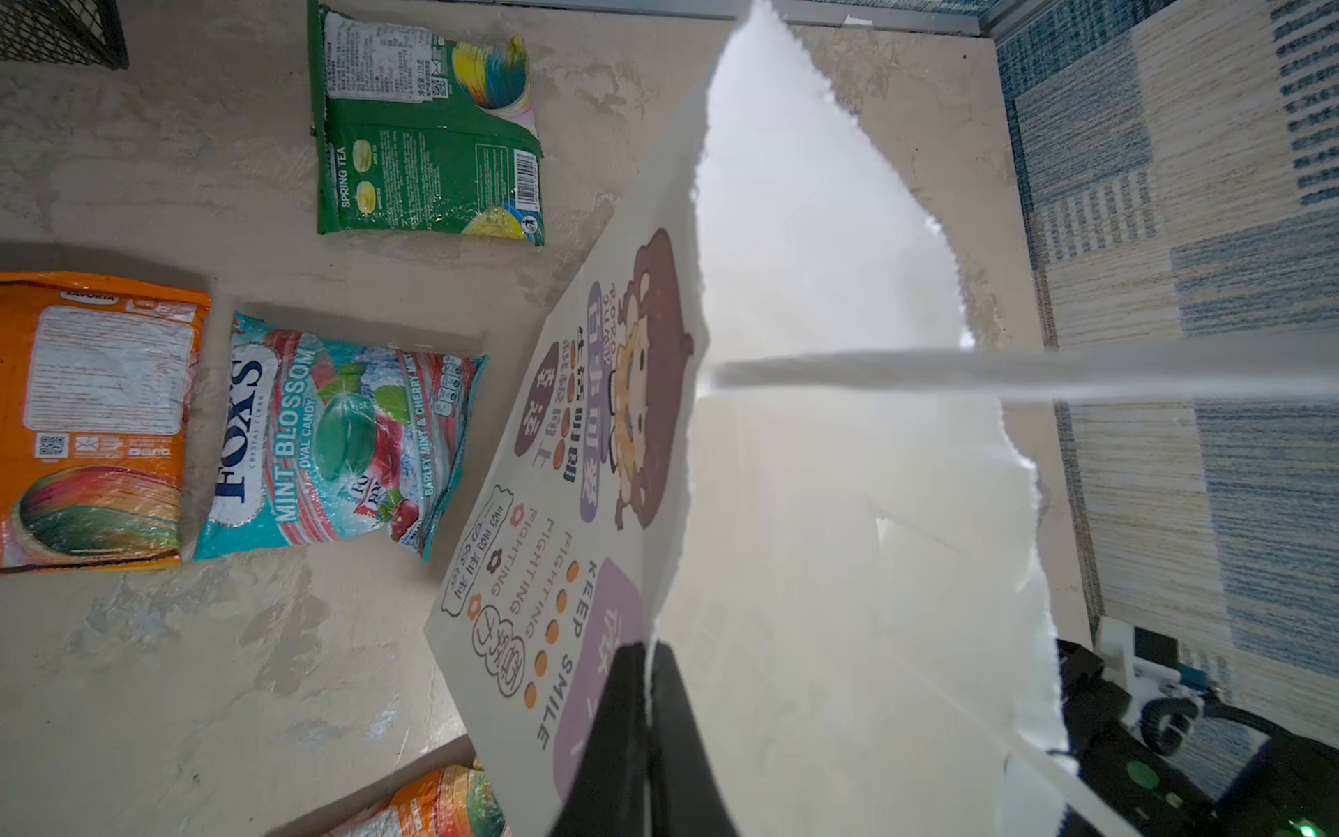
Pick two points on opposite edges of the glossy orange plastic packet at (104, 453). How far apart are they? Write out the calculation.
Actual span ≈ 15.0 cm
Edges: (104, 275), (104, 566)
Span in pixels = 566 - 275 = 291 px
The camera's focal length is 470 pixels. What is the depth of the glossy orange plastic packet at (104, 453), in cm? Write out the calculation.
Distance = focal length * actual span / span in pixels = 470 * 15.0 / 291 = 24.2 cm
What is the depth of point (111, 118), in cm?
27.9
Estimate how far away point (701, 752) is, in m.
0.067
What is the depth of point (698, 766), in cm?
6.4
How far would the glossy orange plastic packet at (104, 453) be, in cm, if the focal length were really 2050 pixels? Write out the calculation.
Distance = focal length * actual span / span in pixels = 2050 * 15.0 / 291 = 105.7 cm
